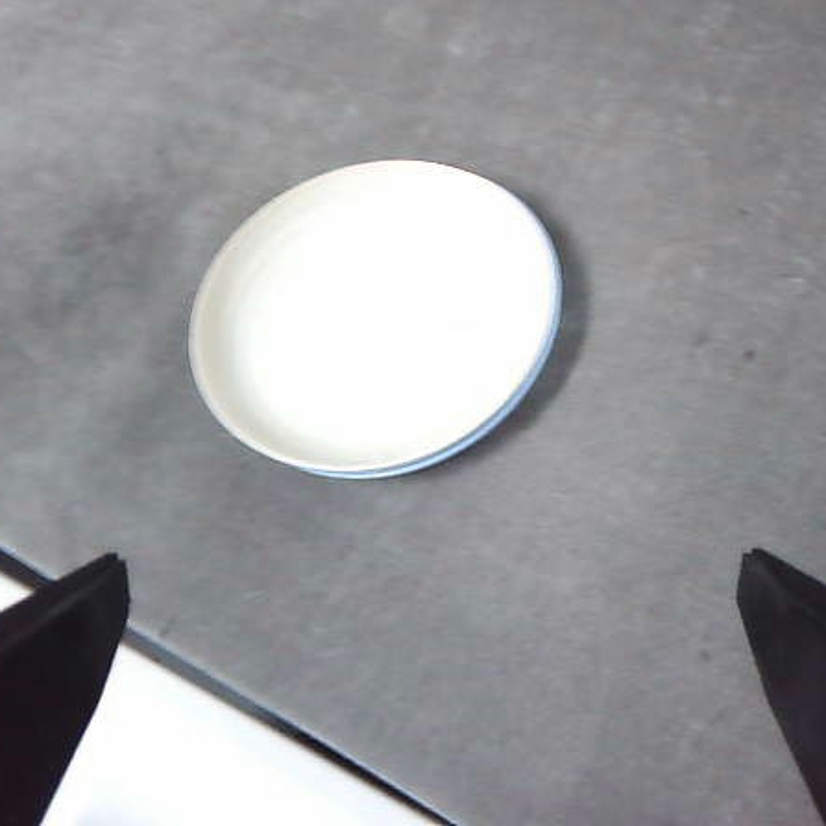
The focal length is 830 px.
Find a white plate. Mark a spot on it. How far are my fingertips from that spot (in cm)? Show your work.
Where the fingertips would meet: at (439, 579), depth ≈ 12.3 cm
White plate: at (372, 313), depth ≈ 48.2 cm
Forward = object depth - fingertip depth = 48.2 - 12.3 = 35.9 cm
Right of the fingertips ≈ -3.6 cm
Down from the fingertips ≈ -6.8 cm
Distance = √(forward² + right² + down²) = √(35.9² + (-3.6)² + (-6.8)²) = 36.7 cm
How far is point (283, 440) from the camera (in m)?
0.449
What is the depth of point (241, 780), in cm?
38.8
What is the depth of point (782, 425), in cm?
39.3
